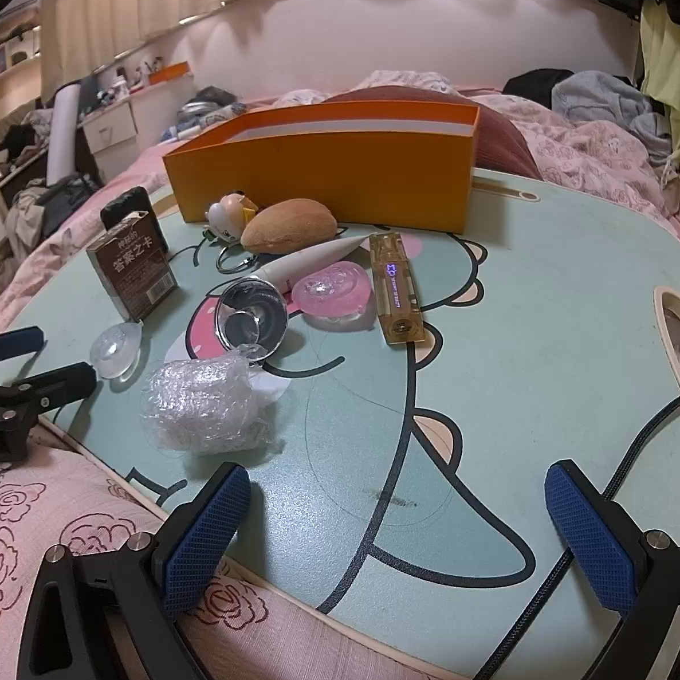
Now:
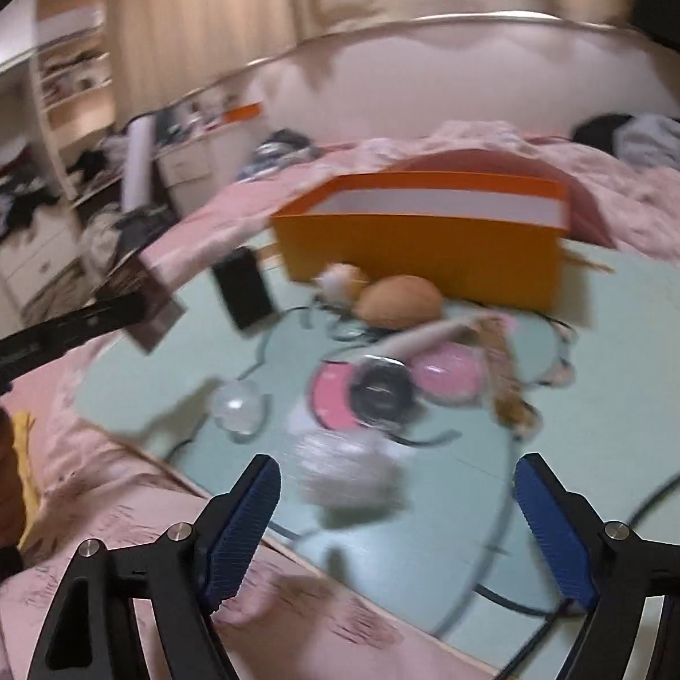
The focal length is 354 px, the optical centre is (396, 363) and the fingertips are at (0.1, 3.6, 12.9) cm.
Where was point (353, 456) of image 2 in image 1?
[208, 387]
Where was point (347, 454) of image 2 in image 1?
[201, 384]
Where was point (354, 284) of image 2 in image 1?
[241, 212]
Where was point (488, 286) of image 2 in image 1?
[392, 206]
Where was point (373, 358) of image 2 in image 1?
[244, 279]
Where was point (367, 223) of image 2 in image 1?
[259, 149]
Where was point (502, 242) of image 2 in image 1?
[402, 155]
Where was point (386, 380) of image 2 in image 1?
[258, 302]
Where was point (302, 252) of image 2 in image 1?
[195, 189]
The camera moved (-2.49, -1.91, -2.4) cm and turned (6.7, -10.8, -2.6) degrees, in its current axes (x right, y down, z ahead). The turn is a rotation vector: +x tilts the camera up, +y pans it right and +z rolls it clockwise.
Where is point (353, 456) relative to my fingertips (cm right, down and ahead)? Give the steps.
Same point in image 1: (208, 387)
Lens distortion: too large to triangulate
Estimated depth ≈ 13.9 cm
Right of the camera = (x - centre x) · depth / focal length = (353 - 396) · 13.9 / 354 = -1.7 cm
Down from the camera = (y - centre y) · depth / focal length = (456 - 363) · 13.9 / 354 = 3.7 cm
From the fingertips = (right, down, depth) - fingertips = (-1.7, 3.7, 13.9) - (0.1, 3.6, 12.9) = (-1.8, 0.1, 1.0) cm
Between the fingers? maybe
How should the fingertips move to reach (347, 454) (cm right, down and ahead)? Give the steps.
Same point in image 1: (201, 384)
Lens distortion: too large to triangulate
Estimated depth ≈ 13.9 cm
Right of the camera = (x - centre x) · depth / focal length = (347 - 396) · 13.9 / 354 = -1.9 cm
Down from the camera = (y - centre y) · depth / focal length = (454 - 363) · 13.9 / 354 = 3.6 cm
From the fingertips = (right, down, depth) - fingertips = (-1.9, 3.6, 13.9) - (0.1, 3.6, 12.9) = (-2.0, 0.0, 1.0) cm
Between the fingers? maybe
